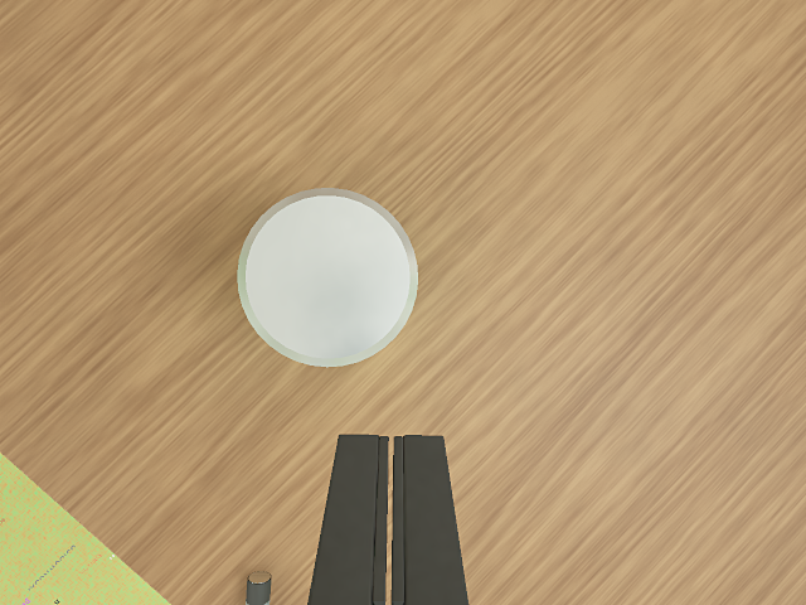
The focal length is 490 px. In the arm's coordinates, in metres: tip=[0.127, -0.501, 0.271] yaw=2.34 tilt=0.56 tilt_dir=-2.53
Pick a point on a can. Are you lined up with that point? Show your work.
Can: at (328, 277)
Going straight down, the gripper lands at: (361, 352)
Offset right in the image ≈ -0.018 m
Offset up in the image ≈ 0.044 m
Image right, in the arm's axes = (cos(yaw), sin(yaw)) = (cos(2.34), sin(2.34)) = (-0.696, 0.718)
Image up, in the arm's axes = (-sin(yaw), cos(yaw)) = (-0.718, -0.696)
Move = offset right × image right + offset up × image up = -0.018 × (-0.696, 0.718) + 0.044 × (-0.718, -0.696) = (-0.019, -0.044) m
Goal = tip + move = (0.127, -0.501) + (-0.019, -0.044) = (0.108, -0.545) m
Length of the move = √((-0.019)² + (-0.044)²) = 0.048 m
Lined up (within 0.02 m)? 0.048 ≥ 0.02, so no
